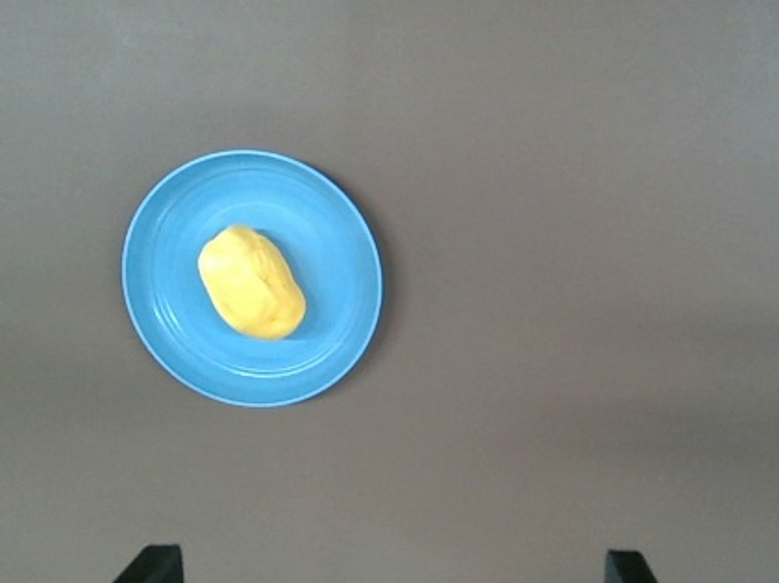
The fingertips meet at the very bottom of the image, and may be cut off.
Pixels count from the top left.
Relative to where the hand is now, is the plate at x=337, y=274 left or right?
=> left
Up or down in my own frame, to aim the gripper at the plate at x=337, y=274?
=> up
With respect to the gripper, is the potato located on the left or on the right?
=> left
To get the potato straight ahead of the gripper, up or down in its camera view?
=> up
